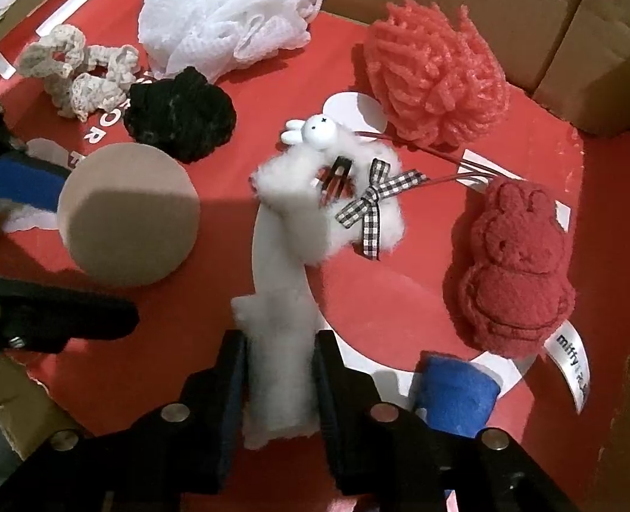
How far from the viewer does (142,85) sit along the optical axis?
12.6 centimetres

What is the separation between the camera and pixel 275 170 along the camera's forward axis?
0.454 feet

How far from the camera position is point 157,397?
0.118 meters

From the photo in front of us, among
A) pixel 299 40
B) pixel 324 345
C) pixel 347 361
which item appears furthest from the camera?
pixel 299 40

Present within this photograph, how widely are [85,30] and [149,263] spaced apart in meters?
0.169

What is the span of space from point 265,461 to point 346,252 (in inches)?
3.29

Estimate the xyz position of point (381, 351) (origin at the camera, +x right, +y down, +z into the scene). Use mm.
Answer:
(25, 35, 129)

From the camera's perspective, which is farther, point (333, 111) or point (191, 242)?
point (333, 111)

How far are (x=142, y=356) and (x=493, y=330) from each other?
12.6cm

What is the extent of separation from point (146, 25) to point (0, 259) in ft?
0.446

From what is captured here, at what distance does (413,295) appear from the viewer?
0.137m

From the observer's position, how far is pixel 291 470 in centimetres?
11.3

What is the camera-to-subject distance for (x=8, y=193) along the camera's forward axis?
0.100 m

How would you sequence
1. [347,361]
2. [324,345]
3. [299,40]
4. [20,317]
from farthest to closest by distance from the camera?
[299,40] → [347,361] → [324,345] → [20,317]

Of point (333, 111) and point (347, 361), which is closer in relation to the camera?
point (347, 361)

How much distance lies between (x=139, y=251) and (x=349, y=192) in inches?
3.19

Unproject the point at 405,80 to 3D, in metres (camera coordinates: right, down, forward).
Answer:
(0.037, -0.068, 0.129)

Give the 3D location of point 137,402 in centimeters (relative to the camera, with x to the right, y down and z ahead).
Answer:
(-6.4, 5.5, 11.6)

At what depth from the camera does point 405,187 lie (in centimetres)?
13.6

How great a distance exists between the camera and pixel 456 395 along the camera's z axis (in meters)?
0.109

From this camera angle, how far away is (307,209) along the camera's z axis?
134 millimetres

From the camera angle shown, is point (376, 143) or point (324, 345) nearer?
point (324, 345)
